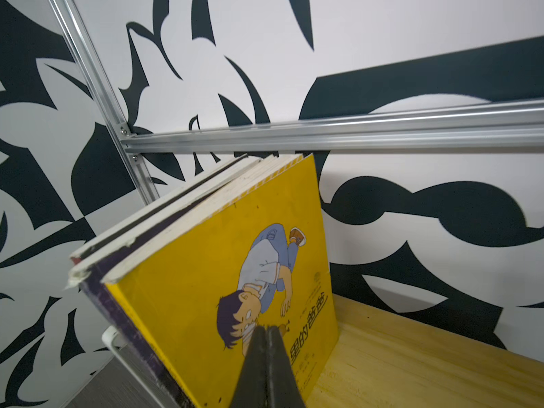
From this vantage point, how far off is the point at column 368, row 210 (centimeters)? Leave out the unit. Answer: 33
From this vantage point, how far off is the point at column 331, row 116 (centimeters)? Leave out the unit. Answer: 29
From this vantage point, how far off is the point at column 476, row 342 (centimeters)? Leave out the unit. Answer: 24
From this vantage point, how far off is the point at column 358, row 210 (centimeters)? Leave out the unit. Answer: 34
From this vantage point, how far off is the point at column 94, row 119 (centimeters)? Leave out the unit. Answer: 50
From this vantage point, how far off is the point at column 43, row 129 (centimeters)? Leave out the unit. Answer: 44
